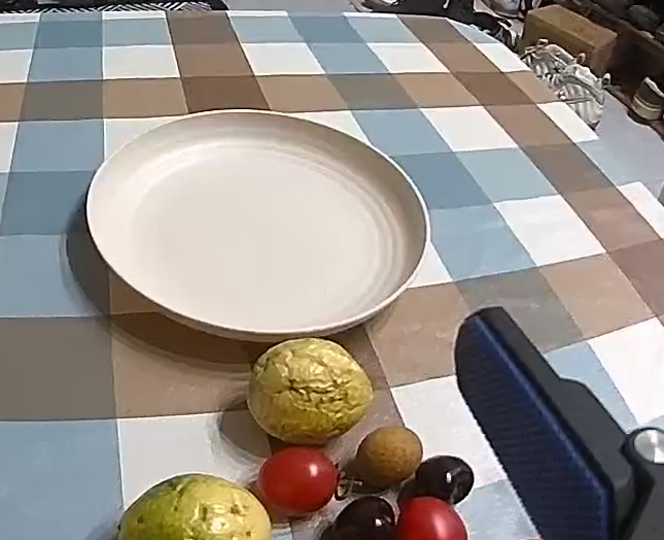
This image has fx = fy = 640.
### how far away is the cream plate at pixel (x=258, y=214) from the camera in this shot
Use cm.
It's about 38.9 centimetres away.

### nearer the camera? point (x=191, y=460) or point (x=378, y=314)
Should be point (x=191, y=460).

### From this vantage point, how far off is point (x=197, y=358), in cm?
I'd say 30.8 centimetres.

### what is distance between the cream plate at pixel (x=258, y=214) and point (x=191, y=460)
Use cm.
Just about 17.1 centimetres.

### Depth of point (x=380, y=319) from the viewer, in cm?
34.9 centimetres or so.

### How far is point (x=380, y=319) located from point (x=197, y=358), in cm?
Somewhere around 10.1 centimetres.

### Quick one: depth of point (x=464, y=303), in cm?
Maybe 36.8 centimetres.

